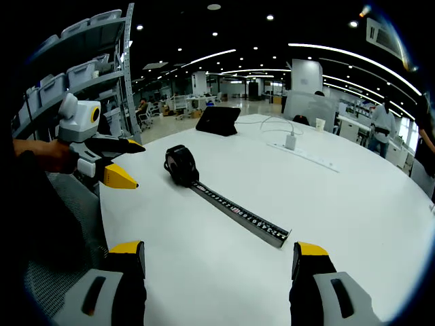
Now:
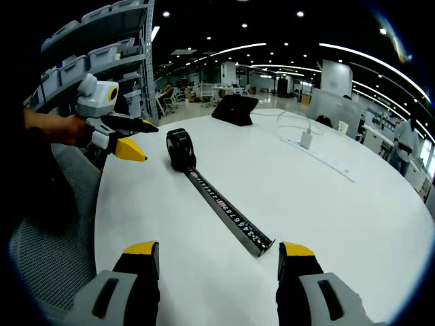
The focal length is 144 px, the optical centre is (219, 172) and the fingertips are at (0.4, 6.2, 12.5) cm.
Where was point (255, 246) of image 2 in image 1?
[277, 239]
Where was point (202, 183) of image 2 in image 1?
[211, 195]
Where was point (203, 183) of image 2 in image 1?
[212, 195]
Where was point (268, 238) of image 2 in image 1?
[284, 230]
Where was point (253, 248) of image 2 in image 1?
[275, 241]
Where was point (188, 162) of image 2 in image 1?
[191, 177]
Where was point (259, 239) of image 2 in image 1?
[278, 233]
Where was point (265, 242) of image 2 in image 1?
[283, 234]
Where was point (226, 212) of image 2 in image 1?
[243, 216]
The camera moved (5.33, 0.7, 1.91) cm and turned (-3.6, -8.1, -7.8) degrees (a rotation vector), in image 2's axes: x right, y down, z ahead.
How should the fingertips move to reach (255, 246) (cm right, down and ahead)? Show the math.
In image 1: (277, 239)
Lens distortion: too large to triangulate
Depth by eye ≈ 16.2 cm
Right of the camera ≈ 4.6 cm
Down from the camera ≈ 9.4 cm
From the fingertips = (right, down, depth) − fingertips = (4.6, 9.4, 16.2) − (0.4, 6.2, 12.5) = (4.2, 3.2, 3.7) cm
Would closing now pinch that exact spot? no
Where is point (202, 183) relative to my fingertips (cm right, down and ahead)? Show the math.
In image 1: (211, 195)
Lens distortion: small
Corrected for the turn = (211, 195) rotated by (3.6, 8.1, 7.8) degrees = (229, 186)
Parallax in x = 229 − 202 = 27 px
Pixels from centre = 229 − 219 = 10 px
Depth = (focal length × move right − pixels from centre × move ahead) ÷ parallax = (144 × 5.33 − 10 × 1.91) ÷ 27 = (767.52 − 19.1) ÷ 27 = 748.42 ÷ 27 = 27.7 cm
Right of the camera = (x − centre x) × depth ÷ focal length = (202 − 219) × 27.7 ÷ 144 = -3.3 cm
Down from the camera = (y − centre y) × depth ÷ focal length = (183 − 172) × 27.7 ÷ 144 = 2.1 cm
From the fingertips = (right, down, depth) − fingertips = (-3.3, 2.1, 27.7) − (0.4, 6.2, 12.5) = (-3.7, -4.1, 15.2) cm
Would closing now pinch that exact spot? no
